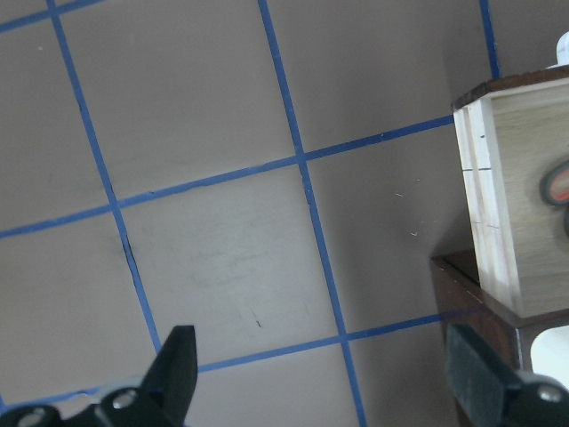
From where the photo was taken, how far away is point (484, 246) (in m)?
0.39

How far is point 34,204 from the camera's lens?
1.727ft

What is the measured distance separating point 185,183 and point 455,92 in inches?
13.53

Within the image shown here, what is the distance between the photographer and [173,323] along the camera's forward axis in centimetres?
53.4

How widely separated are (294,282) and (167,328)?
0.581 ft

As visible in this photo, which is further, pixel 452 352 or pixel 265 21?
pixel 265 21

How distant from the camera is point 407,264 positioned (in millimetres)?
511

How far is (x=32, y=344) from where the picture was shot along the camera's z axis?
0.55 meters

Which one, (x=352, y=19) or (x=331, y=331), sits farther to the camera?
(x=331, y=331)

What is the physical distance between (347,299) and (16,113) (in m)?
0.48

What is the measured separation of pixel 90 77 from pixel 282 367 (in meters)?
0.44

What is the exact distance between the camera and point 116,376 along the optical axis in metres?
0.55

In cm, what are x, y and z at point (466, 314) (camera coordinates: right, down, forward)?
(18.0, 10.3, 41.6)

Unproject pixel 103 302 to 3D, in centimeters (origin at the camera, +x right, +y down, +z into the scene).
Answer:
(-24.1, 11.8, 53.5)

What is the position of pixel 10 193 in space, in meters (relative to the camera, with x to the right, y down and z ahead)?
(-0.356, -0.024, 0.524)

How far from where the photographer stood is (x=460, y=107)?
0.39 metres

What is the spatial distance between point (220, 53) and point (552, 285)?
0.44 meters

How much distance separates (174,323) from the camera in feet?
1.75

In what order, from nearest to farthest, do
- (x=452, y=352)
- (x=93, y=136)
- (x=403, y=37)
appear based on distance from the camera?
(x=452, y=352)
(x=403, y=37)
(x=93, y=136)

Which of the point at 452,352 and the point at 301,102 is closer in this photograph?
the point at 452,352

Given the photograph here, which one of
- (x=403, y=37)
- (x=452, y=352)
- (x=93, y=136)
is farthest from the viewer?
(x=93, y=136)

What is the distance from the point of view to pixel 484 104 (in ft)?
1.14

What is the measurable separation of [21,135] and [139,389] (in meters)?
0.54
